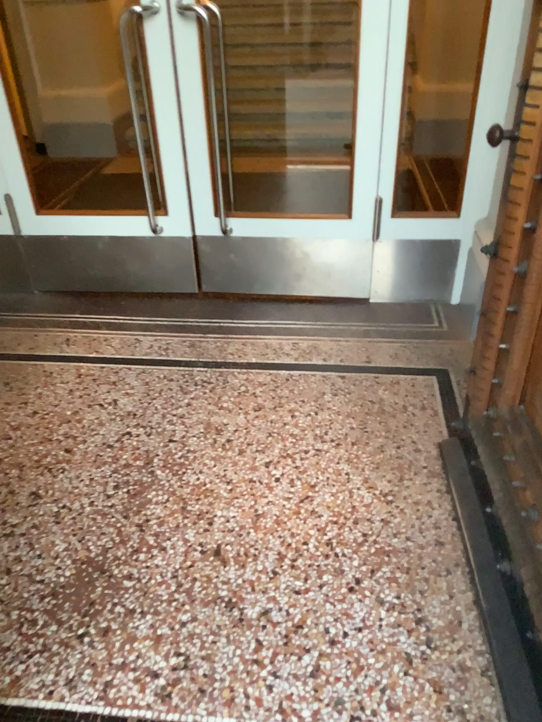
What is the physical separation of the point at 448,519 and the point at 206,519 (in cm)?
72

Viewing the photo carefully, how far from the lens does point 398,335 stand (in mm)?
2627

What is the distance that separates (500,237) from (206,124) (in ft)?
5.05

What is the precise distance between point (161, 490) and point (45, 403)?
0.70 meters

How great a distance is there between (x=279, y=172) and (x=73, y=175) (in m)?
1.65

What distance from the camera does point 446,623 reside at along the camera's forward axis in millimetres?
1482

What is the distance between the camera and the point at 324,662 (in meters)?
1.42

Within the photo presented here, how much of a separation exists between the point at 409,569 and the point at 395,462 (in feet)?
1.37

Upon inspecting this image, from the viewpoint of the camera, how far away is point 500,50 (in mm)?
2309

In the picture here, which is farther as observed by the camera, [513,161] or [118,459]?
[118,459]

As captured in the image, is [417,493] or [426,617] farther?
[417,493]

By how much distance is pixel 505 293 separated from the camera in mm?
1489

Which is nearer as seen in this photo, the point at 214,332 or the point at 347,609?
the point at 347,609

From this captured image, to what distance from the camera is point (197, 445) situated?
6.79ft

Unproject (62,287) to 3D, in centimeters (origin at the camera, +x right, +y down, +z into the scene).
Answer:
(-106, -33, 304)

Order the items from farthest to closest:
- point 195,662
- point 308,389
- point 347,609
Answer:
1. point 308,389
2. point 347,609
3. point 195,662

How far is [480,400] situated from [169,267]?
1766 millimetres

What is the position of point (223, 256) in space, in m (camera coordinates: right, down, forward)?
(-0.23, -0.47, 2.88)

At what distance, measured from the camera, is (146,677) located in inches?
55.3

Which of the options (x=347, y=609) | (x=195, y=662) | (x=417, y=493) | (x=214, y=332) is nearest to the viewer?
(x=195, y=662)

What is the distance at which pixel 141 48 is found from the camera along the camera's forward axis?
2.38 m

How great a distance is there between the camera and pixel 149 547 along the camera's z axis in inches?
67.6

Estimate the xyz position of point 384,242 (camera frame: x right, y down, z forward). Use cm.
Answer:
(52, -51, 272)
